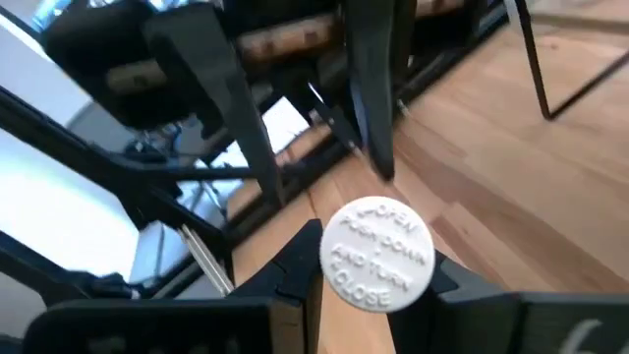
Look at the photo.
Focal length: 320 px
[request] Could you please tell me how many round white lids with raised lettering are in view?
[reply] There is one round white lid with raised lettering.
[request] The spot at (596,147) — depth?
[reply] The spot at (596,147) lies at roughly 13.0 in from the camera.
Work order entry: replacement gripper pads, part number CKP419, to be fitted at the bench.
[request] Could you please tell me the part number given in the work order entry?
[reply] CKP419
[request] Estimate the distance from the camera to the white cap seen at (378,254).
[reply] The white cap seen at (378,254) sits 2.6 in from the camera.
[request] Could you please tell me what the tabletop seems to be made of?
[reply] Wood
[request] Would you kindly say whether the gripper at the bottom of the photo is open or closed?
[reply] Closed on an object
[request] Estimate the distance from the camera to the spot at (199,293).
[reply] In camera coordinates, the spot at (199,293) has a depth of 23.4 in.
